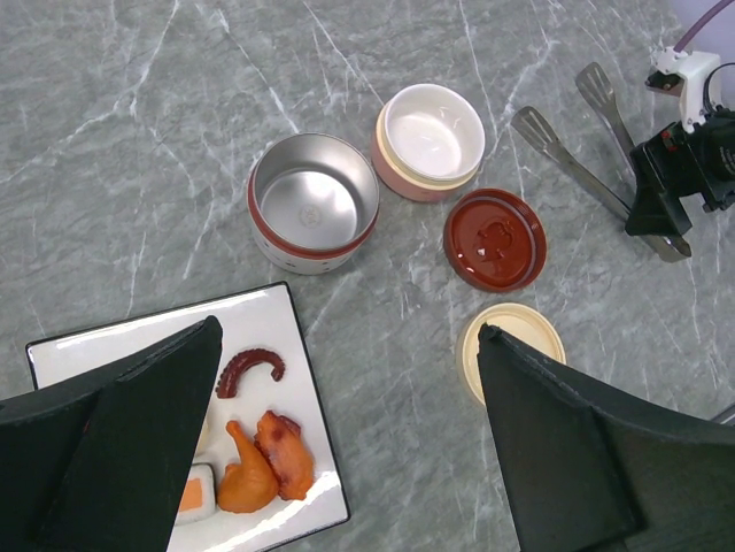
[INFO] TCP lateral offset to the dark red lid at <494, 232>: right: 14.5cm
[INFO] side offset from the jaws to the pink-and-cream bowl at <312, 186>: left: 5.0cm
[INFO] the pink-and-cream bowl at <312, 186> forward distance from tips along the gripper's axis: 27.1cm
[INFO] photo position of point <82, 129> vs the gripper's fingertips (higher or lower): higher
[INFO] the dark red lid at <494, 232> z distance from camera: 50.2cm
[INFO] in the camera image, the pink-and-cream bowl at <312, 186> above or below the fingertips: above
